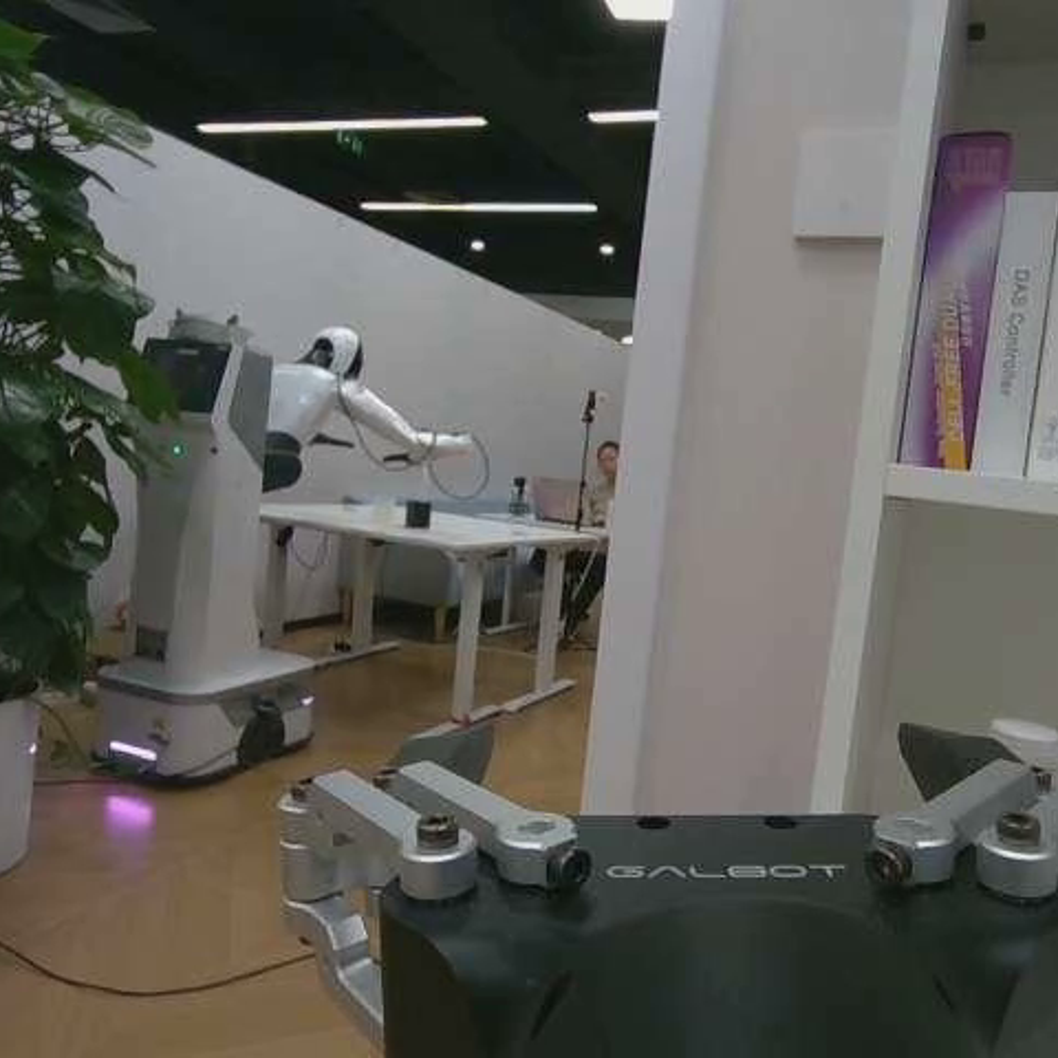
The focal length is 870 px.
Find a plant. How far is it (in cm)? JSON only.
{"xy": [45, 298], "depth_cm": 175.0}
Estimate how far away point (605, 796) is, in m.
0.824
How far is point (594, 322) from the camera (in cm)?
670.7
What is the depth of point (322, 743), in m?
2.971
